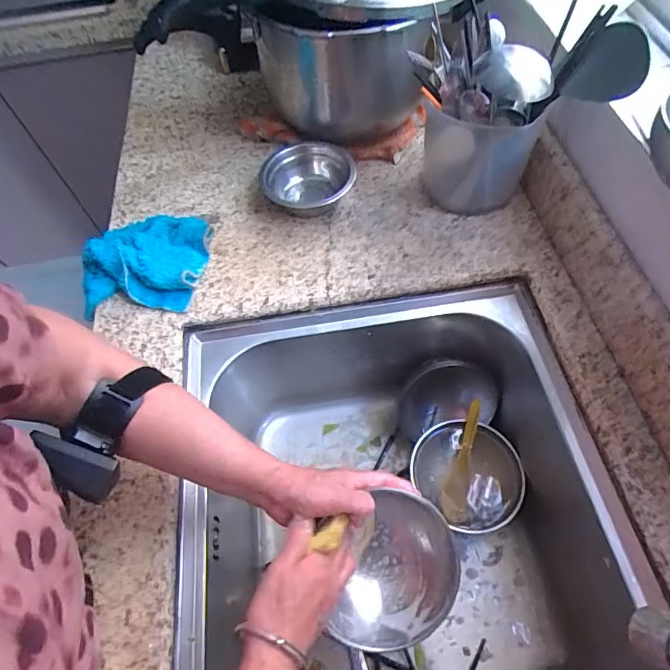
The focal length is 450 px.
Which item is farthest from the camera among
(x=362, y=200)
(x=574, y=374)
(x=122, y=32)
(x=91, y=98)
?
(x=91, y=98)

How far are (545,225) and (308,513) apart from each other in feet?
1.521

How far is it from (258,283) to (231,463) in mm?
268

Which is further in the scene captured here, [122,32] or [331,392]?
[122,32]

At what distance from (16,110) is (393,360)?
4.025ft

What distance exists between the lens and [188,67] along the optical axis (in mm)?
867

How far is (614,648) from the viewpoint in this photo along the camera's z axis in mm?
504

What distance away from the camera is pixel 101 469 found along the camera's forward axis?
13.49 inches

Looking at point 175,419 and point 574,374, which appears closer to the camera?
point 175,419

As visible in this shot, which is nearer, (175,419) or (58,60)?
(175,419)

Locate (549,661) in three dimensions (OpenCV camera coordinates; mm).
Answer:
(250, 380, 523)

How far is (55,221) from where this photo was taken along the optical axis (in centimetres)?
141.6

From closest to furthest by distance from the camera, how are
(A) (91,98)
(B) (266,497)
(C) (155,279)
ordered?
(B) (266,497) → (C) (155,279) → (A) (91,98)

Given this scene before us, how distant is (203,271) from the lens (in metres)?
0.586

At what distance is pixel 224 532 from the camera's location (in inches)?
24.10

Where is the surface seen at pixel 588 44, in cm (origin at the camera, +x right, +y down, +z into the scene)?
(25.2, -28.9, 44.8)

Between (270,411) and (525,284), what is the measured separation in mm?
405

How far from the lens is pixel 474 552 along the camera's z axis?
60.1cm

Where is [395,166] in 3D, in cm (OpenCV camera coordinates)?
(9.2, -25.5, 68.2)

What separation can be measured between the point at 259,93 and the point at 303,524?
69.6 centimetres

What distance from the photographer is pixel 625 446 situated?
17.60 inches

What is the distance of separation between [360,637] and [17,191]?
4.908ft

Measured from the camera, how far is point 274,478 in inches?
15.39
